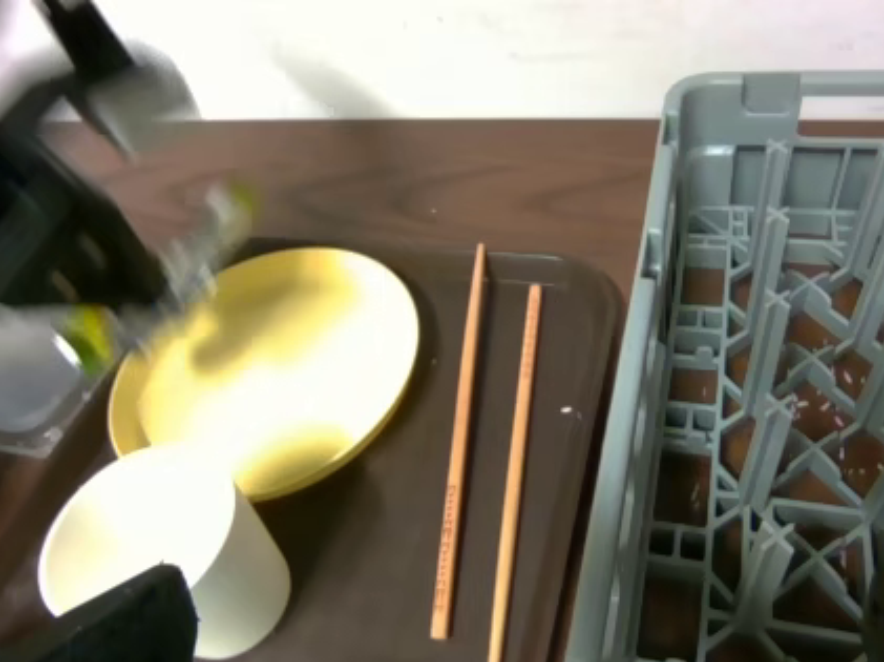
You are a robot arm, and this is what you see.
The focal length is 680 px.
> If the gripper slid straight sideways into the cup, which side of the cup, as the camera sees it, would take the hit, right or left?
right
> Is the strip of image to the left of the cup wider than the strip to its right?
no
